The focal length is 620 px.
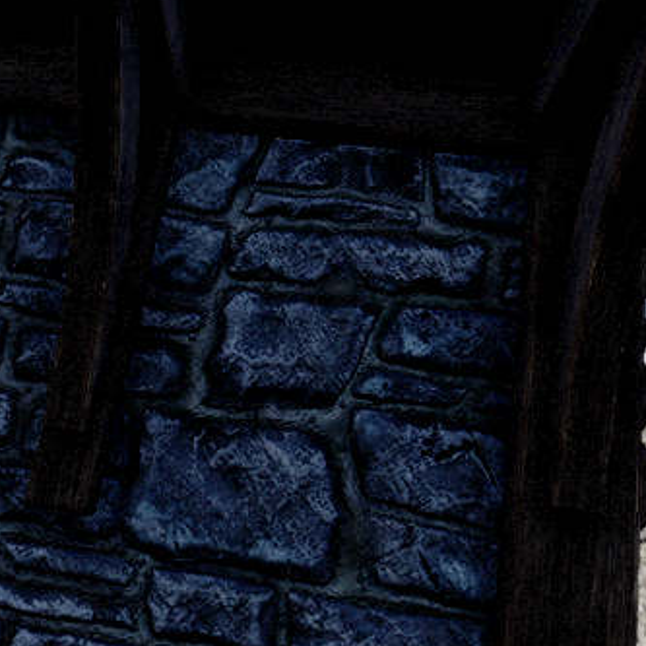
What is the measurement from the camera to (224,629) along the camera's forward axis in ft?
5.83

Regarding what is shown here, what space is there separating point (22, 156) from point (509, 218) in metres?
1.83

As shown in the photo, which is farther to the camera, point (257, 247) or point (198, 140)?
point (198, 140)

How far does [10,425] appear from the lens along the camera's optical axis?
78.1 inches

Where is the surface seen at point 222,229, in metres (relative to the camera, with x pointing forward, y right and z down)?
(2.31, -0.38, -0.33)

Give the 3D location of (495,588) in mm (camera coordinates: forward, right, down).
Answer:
(1877, 517, 811)

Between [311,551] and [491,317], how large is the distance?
3.26 feet

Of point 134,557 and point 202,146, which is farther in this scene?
point 202,146

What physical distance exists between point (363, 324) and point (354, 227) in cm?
37

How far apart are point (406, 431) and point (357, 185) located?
0.93 m

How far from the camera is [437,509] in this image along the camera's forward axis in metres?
1.96

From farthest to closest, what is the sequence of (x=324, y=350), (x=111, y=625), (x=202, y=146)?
(x=202, y=146) → (x=324, y=350) → (x=111, y=625)

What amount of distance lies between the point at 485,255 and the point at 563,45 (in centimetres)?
63

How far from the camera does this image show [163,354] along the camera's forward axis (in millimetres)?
2115

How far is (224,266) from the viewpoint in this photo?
7.40 ft

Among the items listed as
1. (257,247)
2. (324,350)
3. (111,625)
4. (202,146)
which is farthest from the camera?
(202,146)

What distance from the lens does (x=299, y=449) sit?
2.01 m

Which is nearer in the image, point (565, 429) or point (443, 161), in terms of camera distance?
point (565, 429)

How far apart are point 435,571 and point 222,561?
66 cm

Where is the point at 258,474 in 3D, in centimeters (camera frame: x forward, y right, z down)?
(197, -21, 50)

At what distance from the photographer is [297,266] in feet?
7.43

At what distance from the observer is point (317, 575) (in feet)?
6.10

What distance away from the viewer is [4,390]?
203 cm
